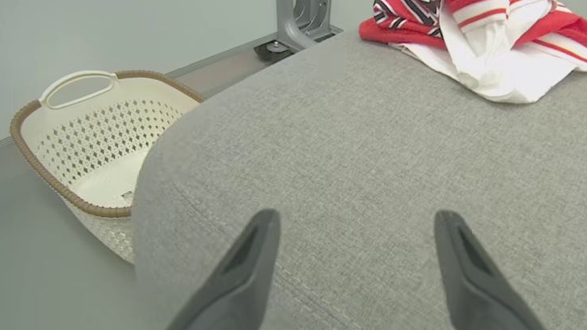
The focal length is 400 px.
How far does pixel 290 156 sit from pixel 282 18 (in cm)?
78.9

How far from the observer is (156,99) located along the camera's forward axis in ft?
2.261

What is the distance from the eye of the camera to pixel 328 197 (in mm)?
221

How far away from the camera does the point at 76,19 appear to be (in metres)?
0.665

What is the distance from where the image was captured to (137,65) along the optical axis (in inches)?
30.22

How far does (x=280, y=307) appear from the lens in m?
0.198

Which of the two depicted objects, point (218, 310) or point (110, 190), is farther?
point (110, 190)

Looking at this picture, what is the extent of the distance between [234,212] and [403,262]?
100 mm

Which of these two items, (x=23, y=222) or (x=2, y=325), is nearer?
(x=2, y=325)

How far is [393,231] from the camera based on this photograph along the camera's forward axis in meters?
0.200

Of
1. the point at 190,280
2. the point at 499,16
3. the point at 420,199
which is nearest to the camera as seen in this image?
the point at 420,199

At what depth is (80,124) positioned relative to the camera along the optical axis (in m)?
0.645

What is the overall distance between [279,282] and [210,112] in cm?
14.8

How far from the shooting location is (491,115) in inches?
10.18

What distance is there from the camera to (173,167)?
26.7cm

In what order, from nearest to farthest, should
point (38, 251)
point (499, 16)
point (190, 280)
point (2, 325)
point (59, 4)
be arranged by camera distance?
point (190, 280) < point (499, 16) < point (2, 325) < point (38, 251) < point (59, 4)

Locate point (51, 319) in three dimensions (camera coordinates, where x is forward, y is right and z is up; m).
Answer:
(0.476, -0.285, -0.183)

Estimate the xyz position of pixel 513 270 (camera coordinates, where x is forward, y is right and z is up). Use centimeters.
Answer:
(17.6, 10.7, -5.2)

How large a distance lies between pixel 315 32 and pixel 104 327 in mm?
829

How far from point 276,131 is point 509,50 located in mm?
206

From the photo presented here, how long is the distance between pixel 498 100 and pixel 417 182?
10.2cm

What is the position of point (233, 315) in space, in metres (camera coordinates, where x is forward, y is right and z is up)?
(0.074, -0.011, -0.029)
